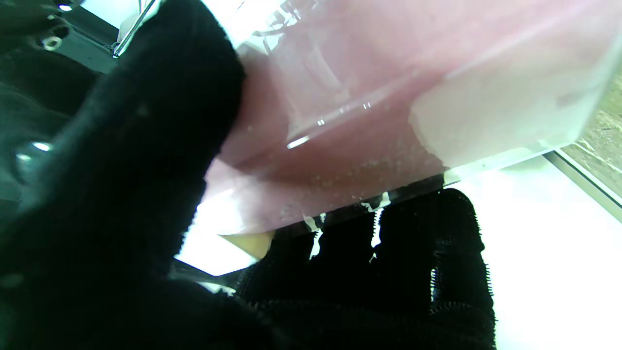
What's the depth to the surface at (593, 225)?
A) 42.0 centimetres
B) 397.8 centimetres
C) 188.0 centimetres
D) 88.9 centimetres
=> A) 42.0 centimetres
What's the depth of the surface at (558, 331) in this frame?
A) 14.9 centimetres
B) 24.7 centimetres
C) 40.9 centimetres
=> C) 40.9 centimetres
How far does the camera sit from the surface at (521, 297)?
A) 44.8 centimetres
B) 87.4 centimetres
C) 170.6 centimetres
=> A) 44.8 centimetres
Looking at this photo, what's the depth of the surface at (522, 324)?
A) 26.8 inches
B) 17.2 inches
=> B) 17.2 inches
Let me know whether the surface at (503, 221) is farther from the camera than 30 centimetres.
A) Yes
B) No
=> A) Yes
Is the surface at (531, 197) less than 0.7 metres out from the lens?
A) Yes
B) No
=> A) Yes
